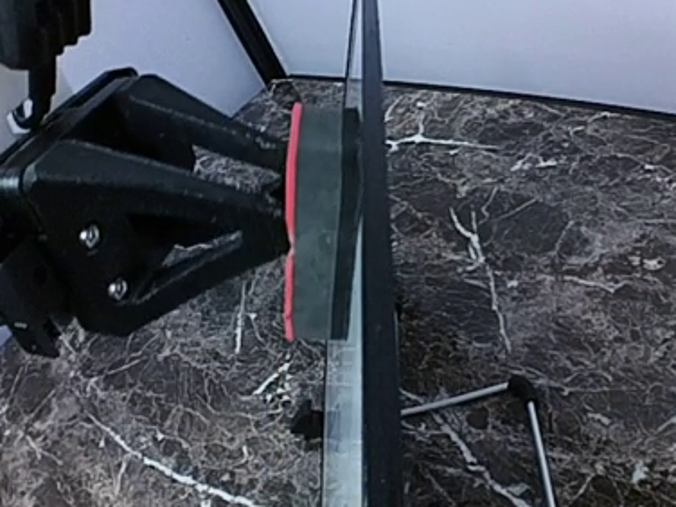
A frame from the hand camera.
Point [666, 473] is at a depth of 0.309 m.
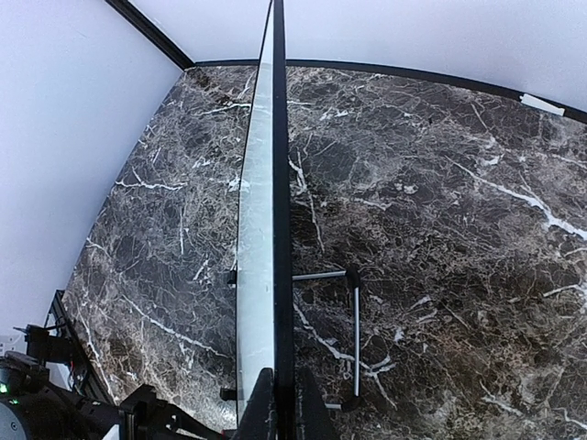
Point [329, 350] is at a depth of 0.324 m.
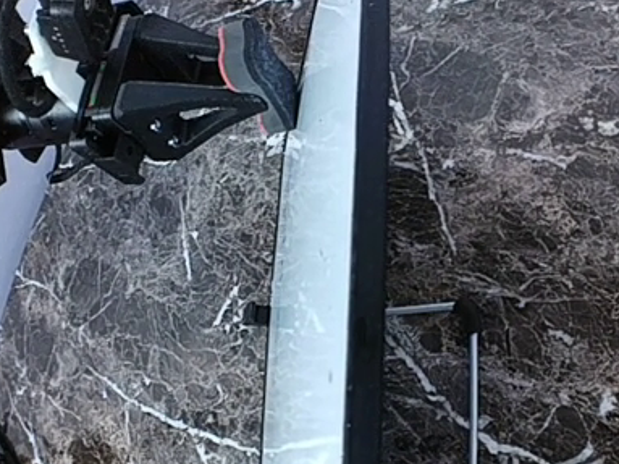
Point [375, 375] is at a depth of 0.086 m.
